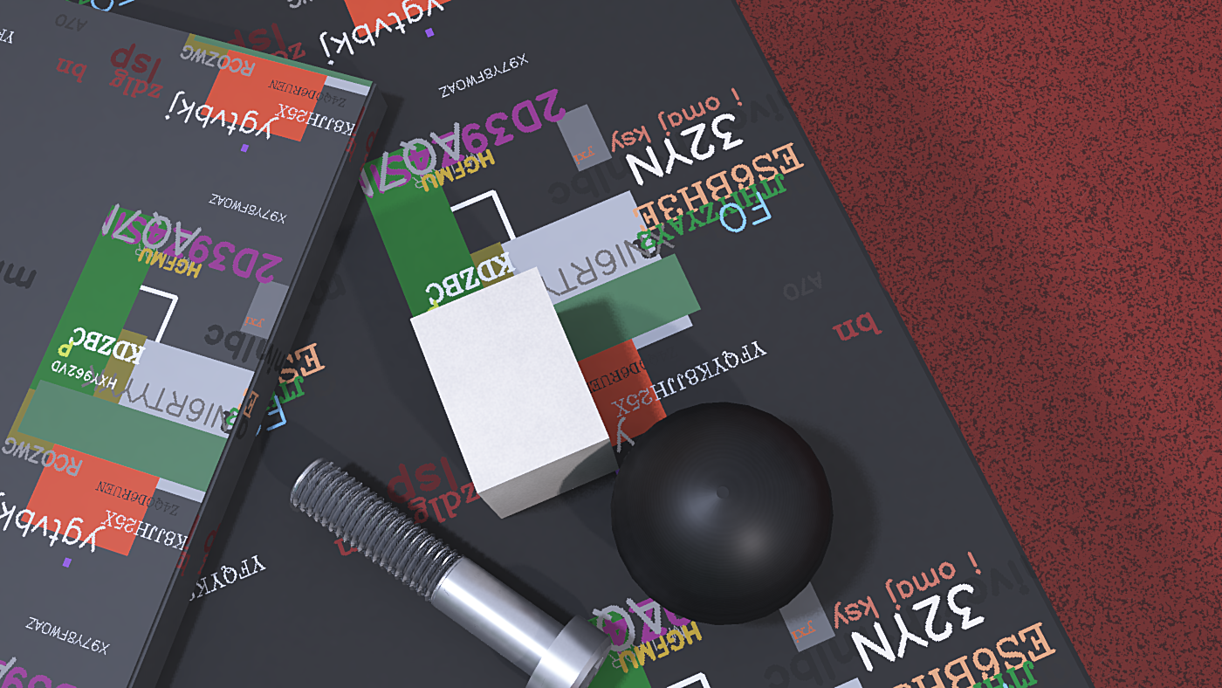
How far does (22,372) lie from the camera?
0.37 m

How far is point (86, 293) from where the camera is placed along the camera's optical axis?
37.6 centimetres

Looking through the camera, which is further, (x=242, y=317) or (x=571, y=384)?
(x=242, y=317)

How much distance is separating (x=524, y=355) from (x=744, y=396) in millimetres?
71

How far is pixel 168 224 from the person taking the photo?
38.1 centimetres

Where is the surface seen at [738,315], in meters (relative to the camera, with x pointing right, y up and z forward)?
(0.037, 0.008, 0.377)

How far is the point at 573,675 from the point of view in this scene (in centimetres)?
32.7

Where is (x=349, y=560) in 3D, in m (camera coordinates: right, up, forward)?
(-0.074, -0.061, 0.364)

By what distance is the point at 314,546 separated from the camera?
1.200 feet

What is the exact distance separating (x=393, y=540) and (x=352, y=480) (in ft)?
0.07

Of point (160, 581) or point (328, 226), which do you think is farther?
point (328, 226)

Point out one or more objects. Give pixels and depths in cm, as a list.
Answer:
- block (514, 394): 33.2 cm

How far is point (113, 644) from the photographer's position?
346 millimetres

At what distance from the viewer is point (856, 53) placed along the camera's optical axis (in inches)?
46.22

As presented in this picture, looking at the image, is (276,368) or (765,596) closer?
(765,596)

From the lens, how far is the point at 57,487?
360mm

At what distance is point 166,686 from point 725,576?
0.16m
